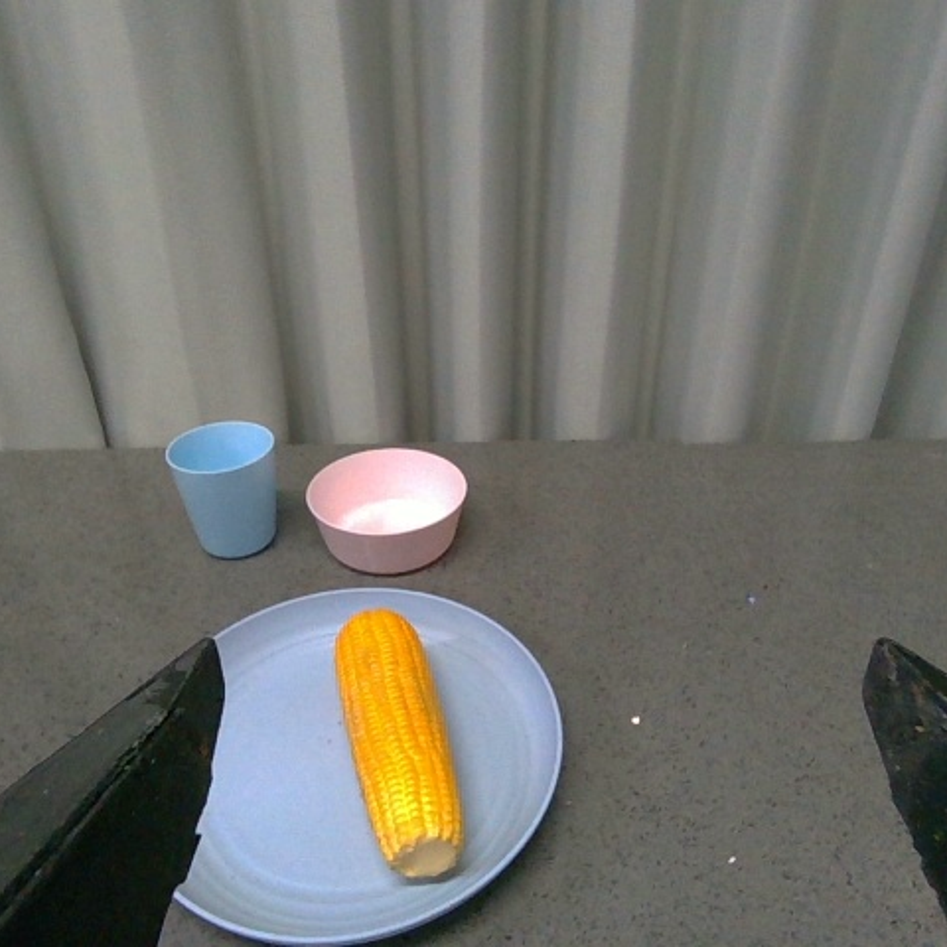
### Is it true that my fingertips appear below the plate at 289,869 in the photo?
No.

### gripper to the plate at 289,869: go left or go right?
Easy: left.

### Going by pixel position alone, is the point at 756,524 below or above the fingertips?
The point at 756,524 appears above the fingertips in the picture.

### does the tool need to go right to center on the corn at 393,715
no

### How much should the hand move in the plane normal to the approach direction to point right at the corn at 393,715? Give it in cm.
You'd move 4.3cm to the left and 22.5cm down.

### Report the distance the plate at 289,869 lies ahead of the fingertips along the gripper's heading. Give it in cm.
About 14.9cm, forward only.

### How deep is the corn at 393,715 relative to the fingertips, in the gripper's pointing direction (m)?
Close to 0.203m.

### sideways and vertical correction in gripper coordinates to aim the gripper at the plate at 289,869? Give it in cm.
Move 8.9cm to the left and 26.9cm down.

